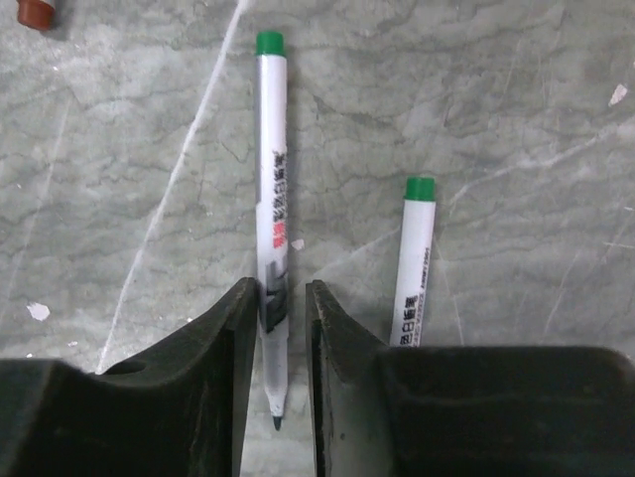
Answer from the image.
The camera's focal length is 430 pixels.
Q1. Estimate how far from the lens the surface at column 455, row 53 is. In inches, please.
A1. The depth is 5.7 in.

Q2. Where along the depth axis is the surface at column 376, row 312, counting from the camera, in inches?
A2. I'd estimate 6.1 in.

Q3. Along the viewing direction, how far away is the table located at column 18, row 199, in inches?
A3. Approximately 5.7 in.

Q4. i need the depth for the surface at column 582, row 96
In inches, please.
A4. Roughly 5.8 in.

